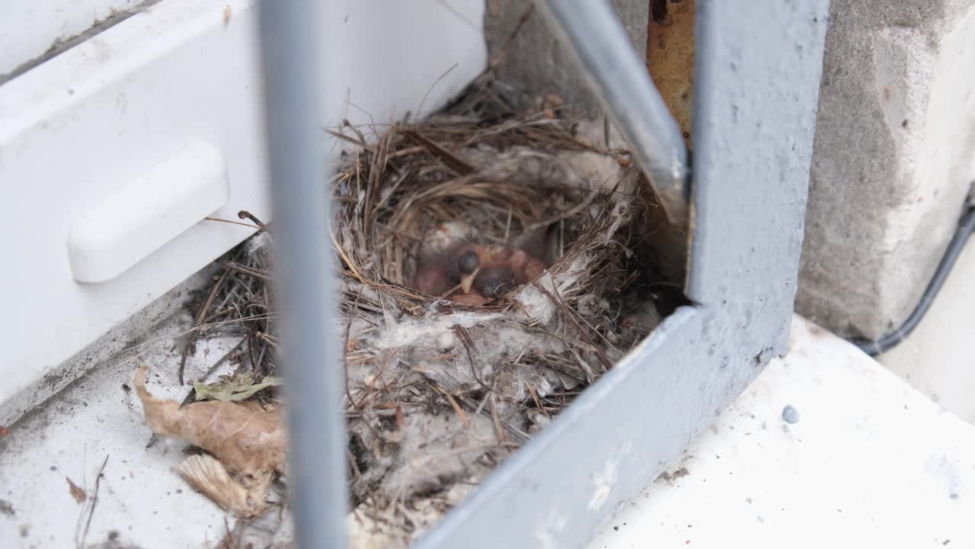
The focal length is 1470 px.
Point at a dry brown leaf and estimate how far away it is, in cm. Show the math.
Location: (226, 442)
Edge pixels: (132, 380), (271, 479)
Apparent size = √((271 − 132)² + (479 − 380)²) = 171 px
Physical size ≈ 5.5 cm
Depth = focal length × physical size / apparent size = 1470 × 5.5 / 171 = 47.3 cm
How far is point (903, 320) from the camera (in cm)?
60.8
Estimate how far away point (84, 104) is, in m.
0.463
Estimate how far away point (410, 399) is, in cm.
49.1
